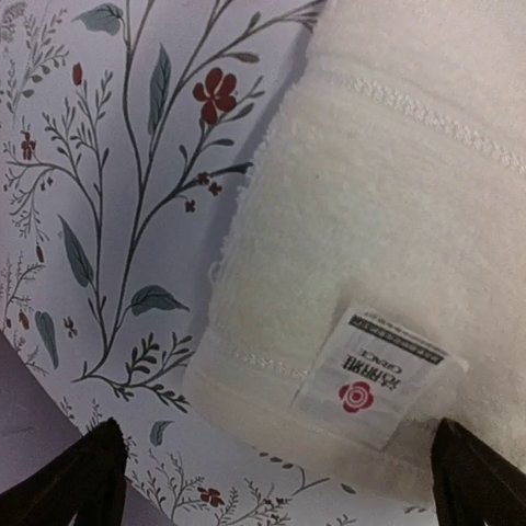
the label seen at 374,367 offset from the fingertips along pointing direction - 0.9 cm.
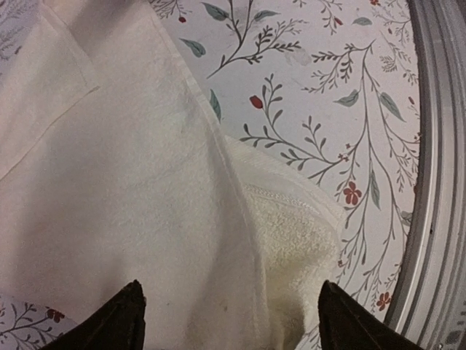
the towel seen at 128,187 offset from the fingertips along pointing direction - 7.3 cm.
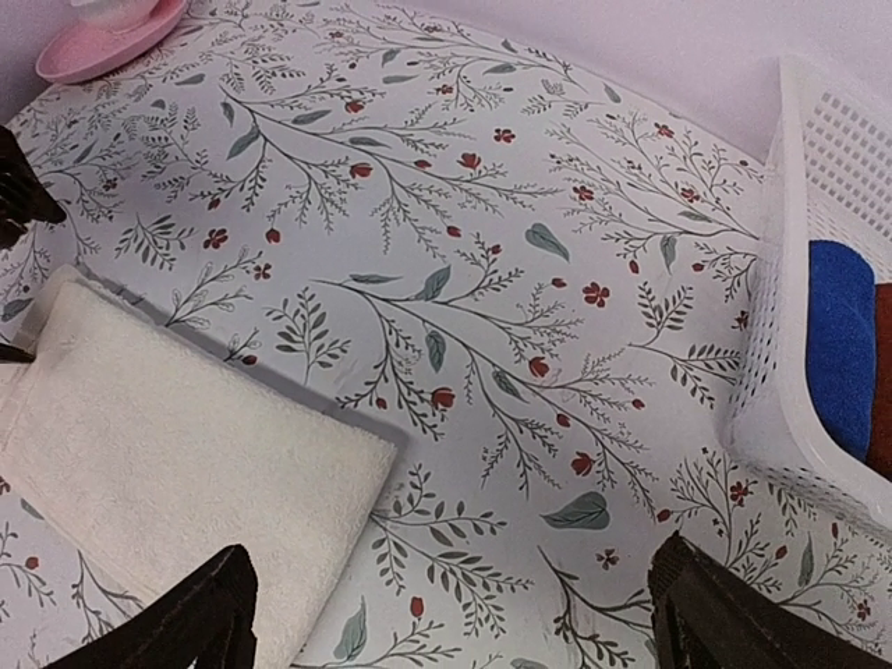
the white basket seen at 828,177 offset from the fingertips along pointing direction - 27.4 cm.
